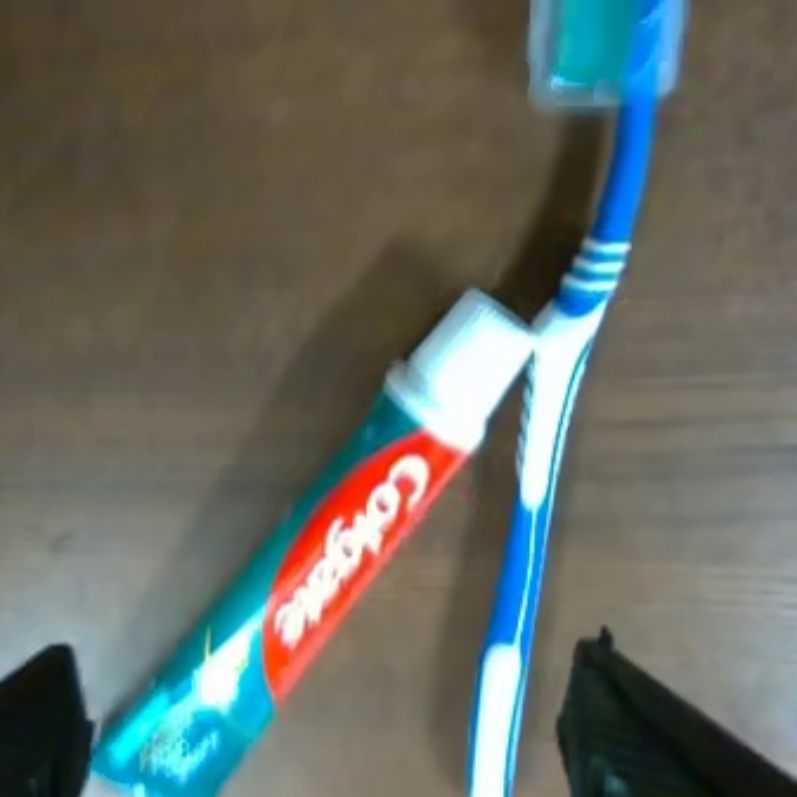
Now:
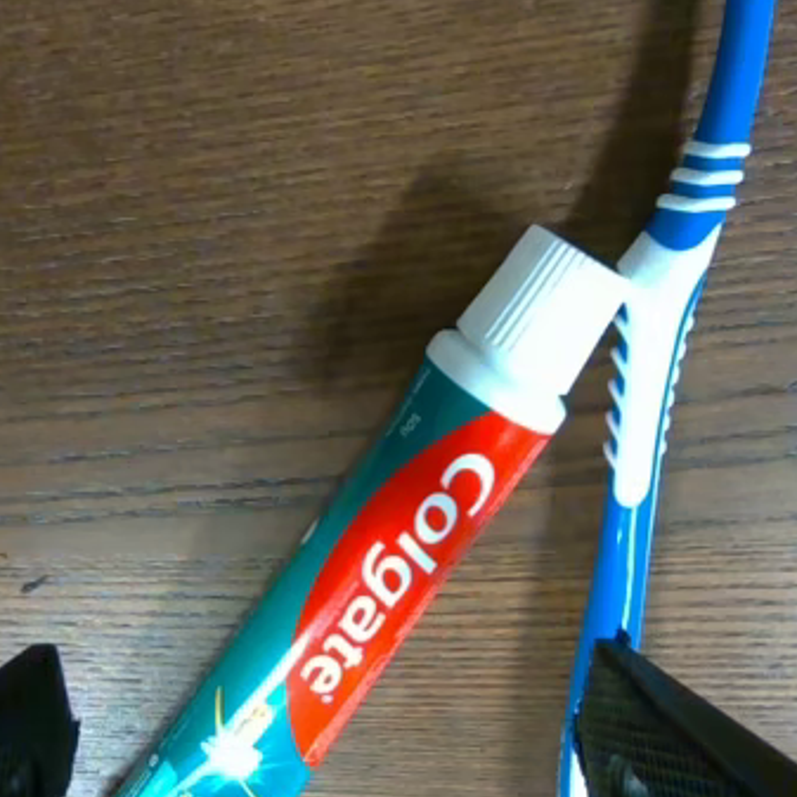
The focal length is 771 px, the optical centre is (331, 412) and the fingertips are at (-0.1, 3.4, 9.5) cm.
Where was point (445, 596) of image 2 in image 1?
[388, 567]
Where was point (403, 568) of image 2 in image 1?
[355, 545]
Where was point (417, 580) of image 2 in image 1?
[366, 554]
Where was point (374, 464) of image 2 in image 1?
[338, 463]
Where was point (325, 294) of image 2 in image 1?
[311, 329]
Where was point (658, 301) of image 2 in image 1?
[557, 354]
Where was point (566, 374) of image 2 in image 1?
[487, 405]
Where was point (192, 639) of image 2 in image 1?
[186, 589]
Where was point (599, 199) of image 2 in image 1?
[522, 269]
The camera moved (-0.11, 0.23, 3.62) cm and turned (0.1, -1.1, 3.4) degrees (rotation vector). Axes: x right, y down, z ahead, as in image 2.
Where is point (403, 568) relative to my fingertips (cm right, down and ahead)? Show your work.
Match in image 1: (355, 545)
Lens distortion: small
Without the rotation = (355, 545) rotated by (-0.1, 1.1, -3.4) degrees = (378, 544)
Shift in x = 378 - 403 = -25 px
Pixels from centre = 378 - 331 = 47 px
Depth = (focal length * move right - pixels from centre * move ahead) / shift = (771 * (-0.11) - 47 * 3.62) / (-25) = (-84.81 - 170.14) / (-25) = -254.95 / (-25) = 10.2 cm
Right of the camera = (x - centre x) * depth / focal length = (403 - 331) * 10.2 / 771 = 1.0 cm
Down from the camera = (y - centre y) * depth / focal length = (568 - 412) * 10.2 / 771 = 2.1 cm
Offset = (right, down, depth) - fingertips = (1.0, 2.1, 10.2) - (-0.1, 3.4, 9.5) = (1.1, -1.3, 0.7) cm
Would the fingertips close on that exact spot? maybe
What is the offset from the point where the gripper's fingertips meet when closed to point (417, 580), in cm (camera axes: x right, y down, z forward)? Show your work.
Match in image 1: (366, 554)
Lens distortion: small
Without the rotation = (366, 554) rotated by (-0.1, 1.1, -3.4) degrees = (389, 553)
Shift in x = 389 - 417 = -28 px
Pixels from centre = 389 - 331 = 58 px
Depth = (focal length * move right - pixels from centre * move ahead) / shift = (771 * (-0.11) - 58 * 3.62) / (-28) = (-84.81 - 209.96) / (-28) = -294.77 / (-28) = 10.5 cm
Right of the camera = (x - centre x) * depth / focal length = (417 - 331) * 10.5 / 771 = 1.2 cm
Down from the camera = (y - centre y) * depth / focal length = (580 - 412) * 10.5 / 771 = 2.3 cm
Offset = (right, down, depth) - fingertips = (1.2, 2.3, 10.5) - (-0.1, 3.4, 9.5) = (1.3, -1.1, 1.0) cm
Would the fingertips close on that exact spot? maybe
